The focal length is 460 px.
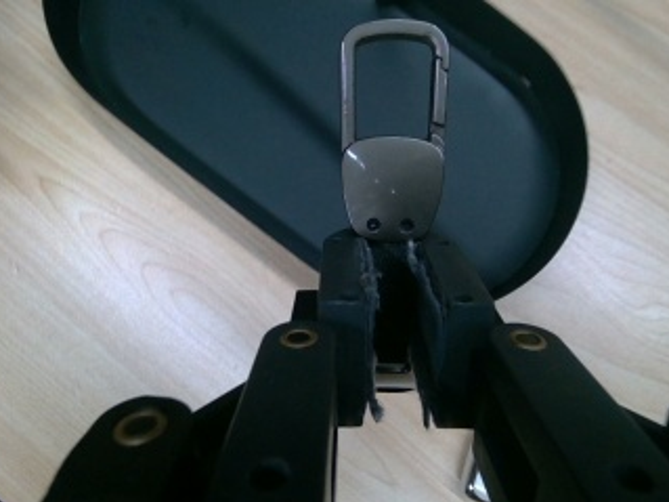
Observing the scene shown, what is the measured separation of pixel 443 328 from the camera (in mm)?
78

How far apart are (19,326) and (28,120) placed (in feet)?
0.368

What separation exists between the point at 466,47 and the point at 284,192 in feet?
0.415

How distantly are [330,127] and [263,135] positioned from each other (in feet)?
0.119

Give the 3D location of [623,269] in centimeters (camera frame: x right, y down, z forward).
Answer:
(15.4, 1.0, 23.6)

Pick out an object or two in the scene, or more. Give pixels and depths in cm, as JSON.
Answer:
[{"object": "grey metal key clip", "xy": [393, 190], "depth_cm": 10.3}, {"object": "black oval tray", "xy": [221, 95], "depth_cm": 24.9}]

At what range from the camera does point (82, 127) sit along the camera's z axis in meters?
0.253

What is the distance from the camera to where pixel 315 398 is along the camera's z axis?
6.0 centimetres

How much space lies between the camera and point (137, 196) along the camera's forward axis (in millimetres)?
249

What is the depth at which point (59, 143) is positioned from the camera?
0.829 ft

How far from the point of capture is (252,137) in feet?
0.809

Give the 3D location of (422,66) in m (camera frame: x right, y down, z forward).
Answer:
(0.048, -0.100, 0.245)

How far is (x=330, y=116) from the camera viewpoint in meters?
0.245

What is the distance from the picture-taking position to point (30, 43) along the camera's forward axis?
10.15 inches

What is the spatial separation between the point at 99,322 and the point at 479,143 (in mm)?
223
